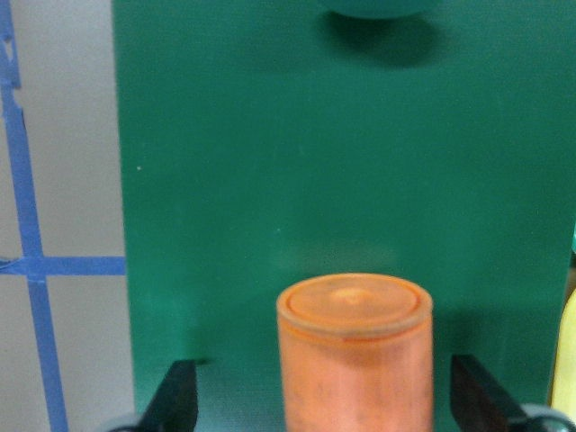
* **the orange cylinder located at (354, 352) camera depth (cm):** 12.2
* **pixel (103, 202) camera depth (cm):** 20.9
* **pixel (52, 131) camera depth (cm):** 20.3
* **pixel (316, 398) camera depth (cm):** 12.9
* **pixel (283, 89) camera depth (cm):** 12.9
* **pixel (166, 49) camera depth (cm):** 12.7
